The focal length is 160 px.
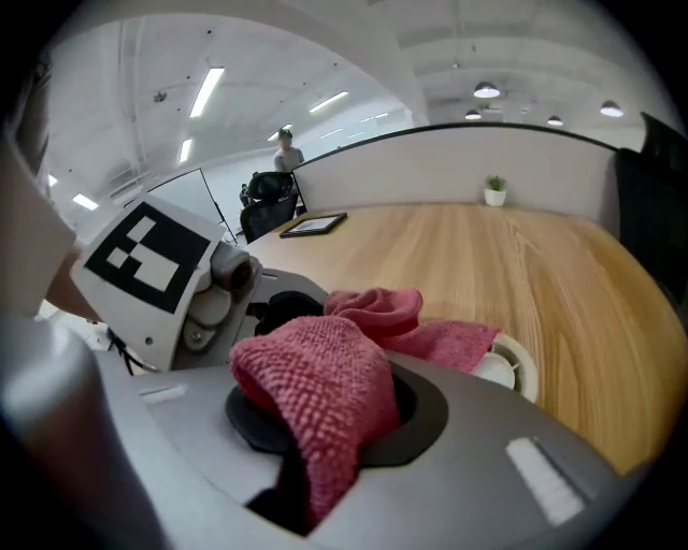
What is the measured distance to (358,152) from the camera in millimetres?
538

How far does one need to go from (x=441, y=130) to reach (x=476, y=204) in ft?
0.83

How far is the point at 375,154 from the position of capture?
1.675ft

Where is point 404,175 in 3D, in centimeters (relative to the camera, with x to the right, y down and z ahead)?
(21.4, -32.8, 50.2)

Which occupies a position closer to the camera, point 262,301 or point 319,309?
point 262,301

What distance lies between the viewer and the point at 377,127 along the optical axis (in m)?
3.86

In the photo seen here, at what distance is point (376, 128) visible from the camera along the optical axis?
152.93 inches

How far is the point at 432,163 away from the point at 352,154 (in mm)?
303

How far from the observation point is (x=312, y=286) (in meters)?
0.16

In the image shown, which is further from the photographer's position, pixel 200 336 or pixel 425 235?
pixel 425 235

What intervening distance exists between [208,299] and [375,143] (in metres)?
0.65

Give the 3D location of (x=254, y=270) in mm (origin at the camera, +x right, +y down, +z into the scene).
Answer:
(-72, 1, 122)

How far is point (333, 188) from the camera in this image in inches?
27.26

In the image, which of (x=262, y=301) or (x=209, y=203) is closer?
(x=262, y=301)

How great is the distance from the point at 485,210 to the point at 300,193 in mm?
825

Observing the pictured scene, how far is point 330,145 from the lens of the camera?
4.81m

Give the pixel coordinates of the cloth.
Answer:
[321, 391]

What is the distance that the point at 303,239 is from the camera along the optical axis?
491mm
